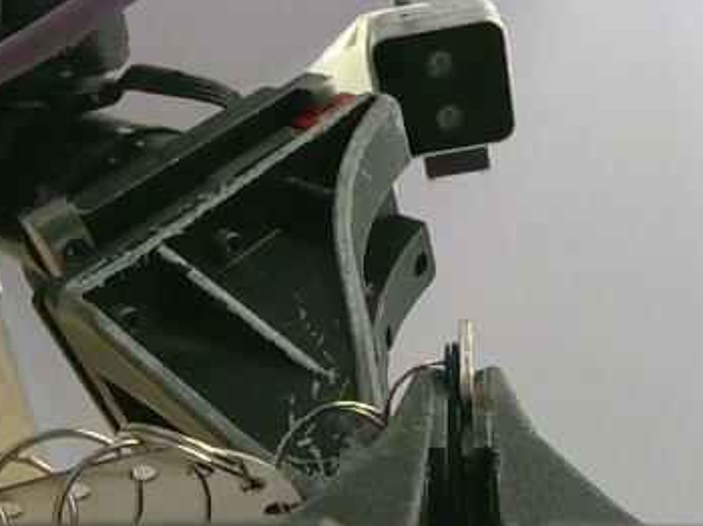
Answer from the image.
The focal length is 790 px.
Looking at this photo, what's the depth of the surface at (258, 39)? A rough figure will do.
93 cm
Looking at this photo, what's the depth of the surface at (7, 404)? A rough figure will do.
83 cm
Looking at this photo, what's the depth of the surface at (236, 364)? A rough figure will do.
16 cm
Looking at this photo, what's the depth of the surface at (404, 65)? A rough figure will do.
24 cm
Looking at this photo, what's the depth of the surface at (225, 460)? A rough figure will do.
15 cm
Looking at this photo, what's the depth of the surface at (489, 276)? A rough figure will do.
79 cm
